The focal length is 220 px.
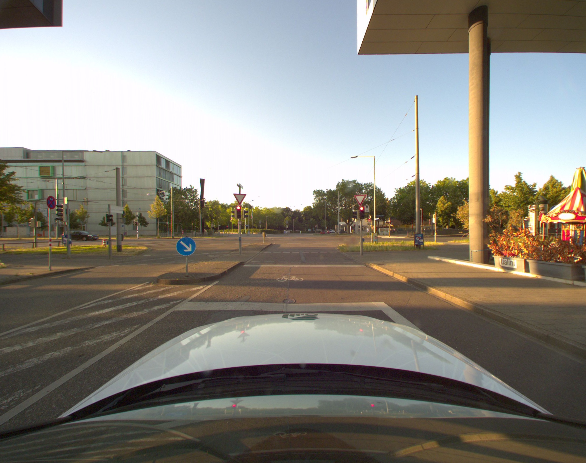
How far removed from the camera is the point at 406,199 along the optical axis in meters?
61.1

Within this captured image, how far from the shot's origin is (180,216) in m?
60.3

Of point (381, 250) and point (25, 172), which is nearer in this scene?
point (381, 250)

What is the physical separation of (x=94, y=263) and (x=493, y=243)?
1920cm

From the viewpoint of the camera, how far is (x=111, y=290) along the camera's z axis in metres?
6.07

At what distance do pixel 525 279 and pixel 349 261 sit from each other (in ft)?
21.7

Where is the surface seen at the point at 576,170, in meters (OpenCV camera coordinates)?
(12.11, -2.54, 9.50)

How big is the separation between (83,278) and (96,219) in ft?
268

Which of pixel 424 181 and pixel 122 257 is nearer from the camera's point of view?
pixel 122 257

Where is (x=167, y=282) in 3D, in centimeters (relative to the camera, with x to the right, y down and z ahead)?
(-391, 156, 660)

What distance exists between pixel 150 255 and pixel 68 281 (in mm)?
8536

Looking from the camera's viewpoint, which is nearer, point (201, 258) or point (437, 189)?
point (201, 258)

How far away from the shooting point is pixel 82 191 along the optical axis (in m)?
68.4

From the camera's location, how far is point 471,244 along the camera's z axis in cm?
944

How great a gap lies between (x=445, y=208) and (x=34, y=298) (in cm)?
5732

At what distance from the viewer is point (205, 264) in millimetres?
9498

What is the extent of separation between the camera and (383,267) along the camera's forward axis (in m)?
8.69

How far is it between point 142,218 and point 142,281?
68712mm

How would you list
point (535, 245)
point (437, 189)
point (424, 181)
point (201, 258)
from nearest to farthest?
1. point (535, 245)
2. point (201, 258)
3. point (437, 189)
4. point (424, 181)

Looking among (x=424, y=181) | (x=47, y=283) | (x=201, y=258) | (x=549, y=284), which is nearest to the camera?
(x=549, y=284)

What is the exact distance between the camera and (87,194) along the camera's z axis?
68604 millimetres

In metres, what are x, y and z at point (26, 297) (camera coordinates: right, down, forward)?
(-7.08, 1.73, 5.74)

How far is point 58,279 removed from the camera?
8.08 meters
